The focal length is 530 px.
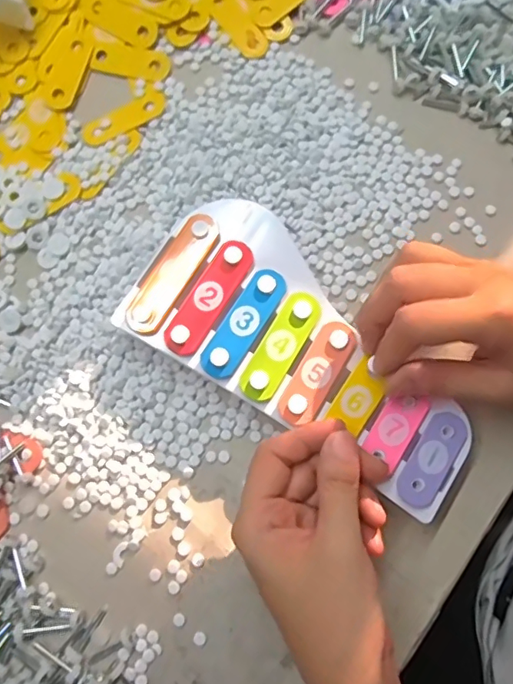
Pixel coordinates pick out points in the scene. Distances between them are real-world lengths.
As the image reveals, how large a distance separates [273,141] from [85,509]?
11.14 inches

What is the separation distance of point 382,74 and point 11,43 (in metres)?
0.278

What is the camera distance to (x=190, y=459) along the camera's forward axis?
346mm

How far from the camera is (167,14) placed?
396 mm

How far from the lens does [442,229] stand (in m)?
0.371

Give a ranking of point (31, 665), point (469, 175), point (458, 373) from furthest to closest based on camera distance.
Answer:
point (469, 175) > point (31, 665) > point (458, 373)

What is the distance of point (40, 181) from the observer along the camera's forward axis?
0.381 meters

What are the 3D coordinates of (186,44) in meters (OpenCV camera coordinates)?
(-0.053, -0.225, 0.401)

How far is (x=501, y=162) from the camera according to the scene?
379 mm

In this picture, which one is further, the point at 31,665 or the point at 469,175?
the point at 469,175

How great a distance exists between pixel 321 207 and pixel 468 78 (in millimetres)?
144

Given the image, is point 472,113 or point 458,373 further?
point 472,113

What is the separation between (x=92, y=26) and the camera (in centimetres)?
40.3

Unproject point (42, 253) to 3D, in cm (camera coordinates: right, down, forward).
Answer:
(-15.1, -6.3, 37.3)

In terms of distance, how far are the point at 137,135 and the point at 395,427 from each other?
27.3 cm

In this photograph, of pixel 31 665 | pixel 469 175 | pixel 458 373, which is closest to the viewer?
pixel 458 373

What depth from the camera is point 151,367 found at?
0.355m

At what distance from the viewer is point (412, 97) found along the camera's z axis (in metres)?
0.391

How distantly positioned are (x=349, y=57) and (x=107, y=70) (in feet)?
0.599

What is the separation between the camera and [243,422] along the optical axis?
1.142 ft

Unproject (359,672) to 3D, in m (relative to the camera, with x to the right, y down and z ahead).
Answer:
(0.049, 0.156, 0.250)

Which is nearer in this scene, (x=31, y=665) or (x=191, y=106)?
(x=31, y=665)

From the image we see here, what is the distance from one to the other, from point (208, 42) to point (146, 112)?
0.073 meters
